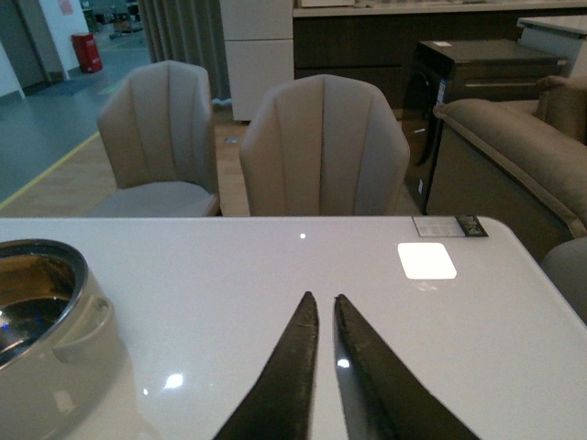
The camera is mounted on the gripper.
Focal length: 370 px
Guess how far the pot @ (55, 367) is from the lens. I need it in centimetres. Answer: Somewhere near 36.1 centimetres.
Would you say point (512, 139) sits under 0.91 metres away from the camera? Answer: nope
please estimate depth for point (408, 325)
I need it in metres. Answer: 0.549 metres.
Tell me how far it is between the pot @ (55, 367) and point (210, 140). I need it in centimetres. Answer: They're about 107.6 centimetres apart.
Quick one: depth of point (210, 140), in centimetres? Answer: Around 133.6 centimetres.
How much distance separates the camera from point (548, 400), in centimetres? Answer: About 45.2 centimetres.
